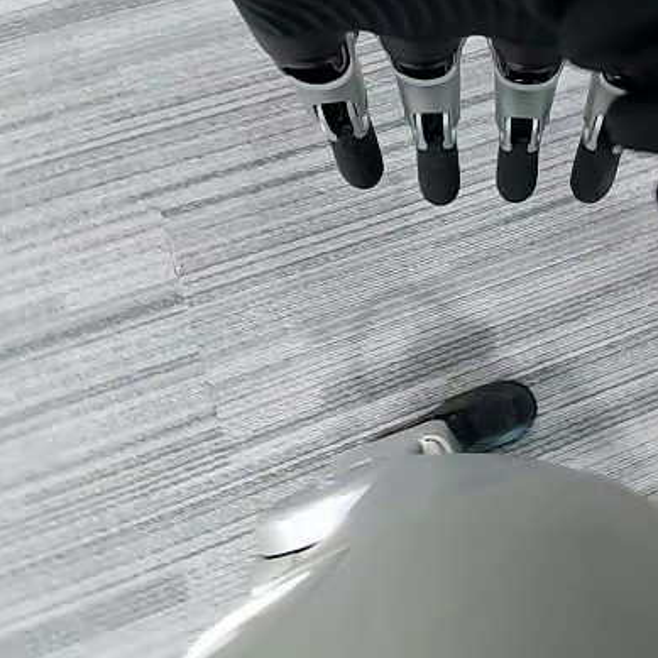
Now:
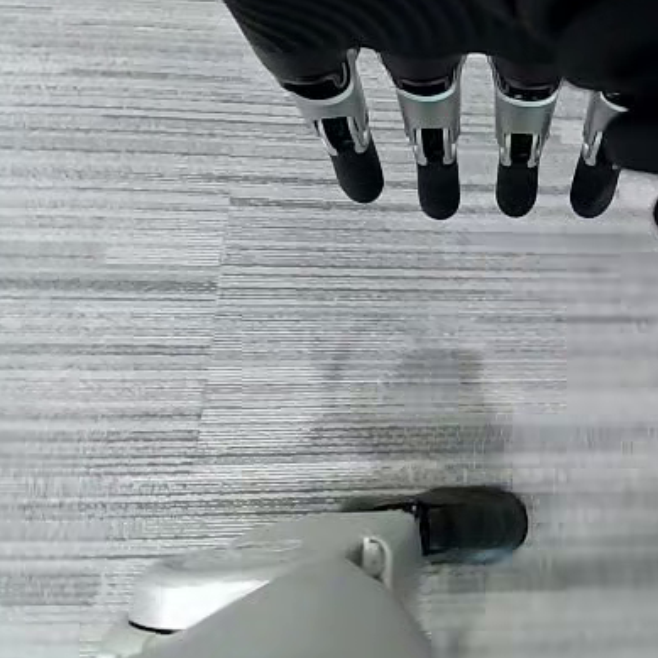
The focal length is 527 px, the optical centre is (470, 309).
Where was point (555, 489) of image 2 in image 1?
[548, 366]
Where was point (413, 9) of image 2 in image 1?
on the gripper
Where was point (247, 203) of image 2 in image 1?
[180, 211]
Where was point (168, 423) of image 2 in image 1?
[189, 430]
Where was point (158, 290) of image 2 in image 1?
[129, 318]
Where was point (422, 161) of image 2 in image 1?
moved
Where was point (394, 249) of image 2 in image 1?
[334, 207]
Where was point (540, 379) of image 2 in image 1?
[505, 279]
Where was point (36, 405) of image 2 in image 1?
[62, 456]
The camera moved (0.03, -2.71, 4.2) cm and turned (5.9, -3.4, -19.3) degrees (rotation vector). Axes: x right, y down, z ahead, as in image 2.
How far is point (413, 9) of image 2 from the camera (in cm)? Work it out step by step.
Same point in image 1: it moves with the camera, so can't triangulate
Estimated depth ≈ 8.2 cm
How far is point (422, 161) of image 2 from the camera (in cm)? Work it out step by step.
Same point in image 1: it moved, so can't triangulate
Estimated depth ≈ 17.8 cm
